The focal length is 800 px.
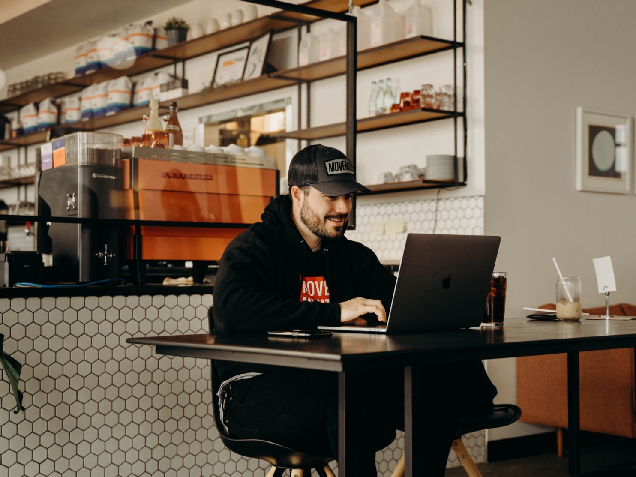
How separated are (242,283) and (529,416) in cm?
241

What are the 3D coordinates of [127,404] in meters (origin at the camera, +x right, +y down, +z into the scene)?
(-0.66, 0.57, 2.78)

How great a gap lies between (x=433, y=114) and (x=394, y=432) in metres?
2.28

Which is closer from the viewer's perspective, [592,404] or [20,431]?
[20,431]

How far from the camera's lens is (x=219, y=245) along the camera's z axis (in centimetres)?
311

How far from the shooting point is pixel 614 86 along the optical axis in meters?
4.54

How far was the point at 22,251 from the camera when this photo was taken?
2746 mm

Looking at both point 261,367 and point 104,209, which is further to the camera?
point 104,209

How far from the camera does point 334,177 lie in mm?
2285

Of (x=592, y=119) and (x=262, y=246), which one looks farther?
(x=592, y=119)

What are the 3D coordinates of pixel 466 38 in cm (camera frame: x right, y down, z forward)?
(73, -99, 397)

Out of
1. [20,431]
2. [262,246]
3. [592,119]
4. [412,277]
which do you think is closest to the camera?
[412,277]

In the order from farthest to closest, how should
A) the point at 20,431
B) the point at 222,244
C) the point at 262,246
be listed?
the point at 222,244
the point at 20,431
the point at 262,246

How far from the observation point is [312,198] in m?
2.30

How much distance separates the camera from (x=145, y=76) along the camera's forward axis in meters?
4.21

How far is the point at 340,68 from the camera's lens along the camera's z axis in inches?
160

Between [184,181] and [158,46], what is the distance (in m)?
1.59

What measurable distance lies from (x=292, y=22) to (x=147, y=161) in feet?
3.45

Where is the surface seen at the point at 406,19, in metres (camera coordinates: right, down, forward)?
(0.46, -1.15, 4.21)

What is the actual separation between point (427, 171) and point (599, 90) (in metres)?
1.23

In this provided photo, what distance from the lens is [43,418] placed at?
103 inches

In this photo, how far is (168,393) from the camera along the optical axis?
9.38 feet

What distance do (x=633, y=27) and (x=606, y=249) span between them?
4.36 ft
